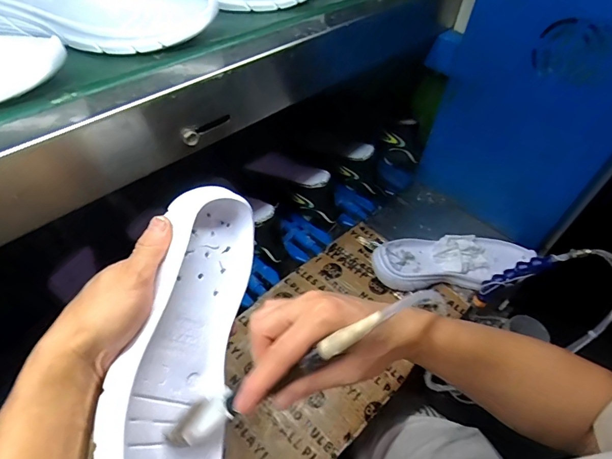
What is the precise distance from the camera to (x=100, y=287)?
28.0cm

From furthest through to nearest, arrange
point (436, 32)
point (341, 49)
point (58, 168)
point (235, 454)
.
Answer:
point (341, 49)
point (436, 32)
point (235, 454)
point (58, 168)

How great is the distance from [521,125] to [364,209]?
350 mm

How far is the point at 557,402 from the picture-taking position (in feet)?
1.12

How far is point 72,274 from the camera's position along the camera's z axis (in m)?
0.69

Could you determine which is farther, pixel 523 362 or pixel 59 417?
pixel 523 362

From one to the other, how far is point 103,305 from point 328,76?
2.400 ft

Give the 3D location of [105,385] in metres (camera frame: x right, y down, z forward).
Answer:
(-0.141, 0.110, 0.276)

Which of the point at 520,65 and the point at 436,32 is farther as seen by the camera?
the point at 436,32

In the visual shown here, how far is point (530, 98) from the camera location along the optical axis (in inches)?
27.47

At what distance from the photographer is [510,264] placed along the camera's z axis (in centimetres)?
71.5

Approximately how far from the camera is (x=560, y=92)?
2.123 ft

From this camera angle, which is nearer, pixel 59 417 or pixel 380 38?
pixel 59 417

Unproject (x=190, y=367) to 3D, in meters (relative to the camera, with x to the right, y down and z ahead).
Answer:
(-0.097, 0.115, 0.329)

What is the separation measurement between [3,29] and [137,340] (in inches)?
14.28

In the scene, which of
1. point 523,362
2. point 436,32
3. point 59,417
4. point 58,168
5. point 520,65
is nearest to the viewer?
point 59,417

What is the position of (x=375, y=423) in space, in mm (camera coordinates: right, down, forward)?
(124, 345, 701)

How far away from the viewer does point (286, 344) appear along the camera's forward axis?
0.28 m

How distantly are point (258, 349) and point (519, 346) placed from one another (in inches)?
9.17

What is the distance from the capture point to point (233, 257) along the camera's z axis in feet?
1.23

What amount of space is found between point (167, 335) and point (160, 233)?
8.3 centimetres

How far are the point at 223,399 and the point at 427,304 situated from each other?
44.7cm

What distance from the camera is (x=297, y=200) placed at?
31.19 inches
